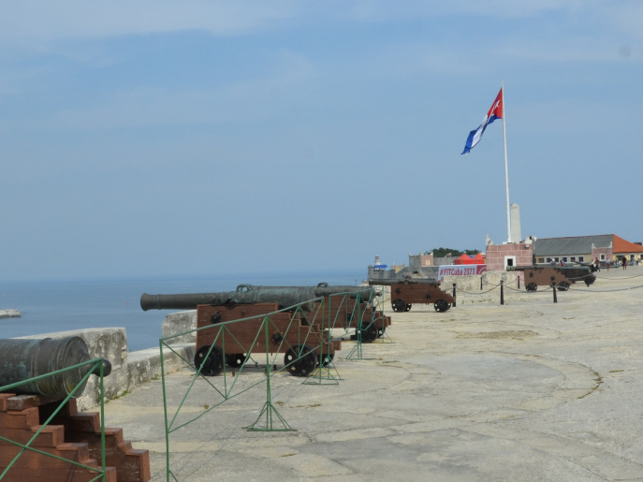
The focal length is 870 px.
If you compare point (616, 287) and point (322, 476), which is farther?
point (616, 287)

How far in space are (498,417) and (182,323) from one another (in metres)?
6.34

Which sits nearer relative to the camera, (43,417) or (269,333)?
(43,417)

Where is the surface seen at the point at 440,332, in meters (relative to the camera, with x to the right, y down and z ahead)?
(2.24, 1.75, 16.46)

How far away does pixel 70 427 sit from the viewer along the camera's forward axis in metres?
4.57

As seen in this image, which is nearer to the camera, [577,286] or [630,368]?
[630,368]

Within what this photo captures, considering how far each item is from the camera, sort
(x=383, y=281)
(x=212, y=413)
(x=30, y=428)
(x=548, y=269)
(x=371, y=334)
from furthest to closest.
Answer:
(x=548, y=269) → (x=383, y=281) → (x=371, y=334) → (x=212, y=413) → (x=30, y=428)

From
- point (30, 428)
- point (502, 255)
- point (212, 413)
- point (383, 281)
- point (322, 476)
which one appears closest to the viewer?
point (30, 428)

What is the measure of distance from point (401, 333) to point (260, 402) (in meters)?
8.04

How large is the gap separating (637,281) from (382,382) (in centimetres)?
3294

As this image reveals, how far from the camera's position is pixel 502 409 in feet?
26.5

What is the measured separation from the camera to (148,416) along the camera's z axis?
7860 millimetres

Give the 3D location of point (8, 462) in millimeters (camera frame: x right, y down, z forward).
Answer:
(-1515, 1078, 4154)

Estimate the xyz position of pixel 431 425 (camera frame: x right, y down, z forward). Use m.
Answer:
(0.93, 1.56, 7.33)

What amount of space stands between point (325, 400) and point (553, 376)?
2995mm

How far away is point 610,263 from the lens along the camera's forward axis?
78.5 metres

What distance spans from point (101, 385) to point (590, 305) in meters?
20.8

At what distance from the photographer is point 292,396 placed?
359 inches

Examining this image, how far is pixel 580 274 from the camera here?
37.2 m

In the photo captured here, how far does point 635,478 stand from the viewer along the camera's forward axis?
5.54m

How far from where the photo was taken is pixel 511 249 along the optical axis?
164 feet

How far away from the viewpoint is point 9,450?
4.15 meters

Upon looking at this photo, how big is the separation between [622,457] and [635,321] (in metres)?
12.3
